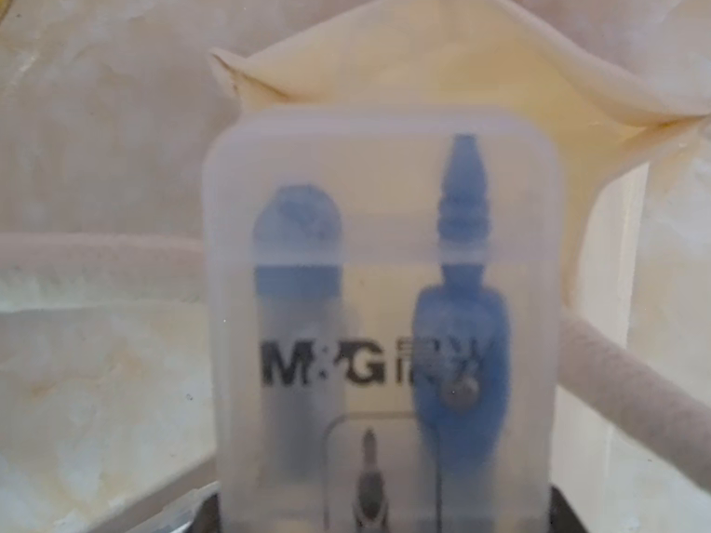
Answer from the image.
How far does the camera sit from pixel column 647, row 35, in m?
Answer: 0.257 metres
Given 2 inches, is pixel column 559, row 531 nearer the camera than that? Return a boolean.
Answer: false
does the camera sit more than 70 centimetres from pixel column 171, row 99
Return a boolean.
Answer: false
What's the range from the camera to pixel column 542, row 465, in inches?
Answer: 3.5 inches
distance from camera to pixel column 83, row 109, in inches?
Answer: 12.9 inches
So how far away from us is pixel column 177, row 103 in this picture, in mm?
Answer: 314 millimetres
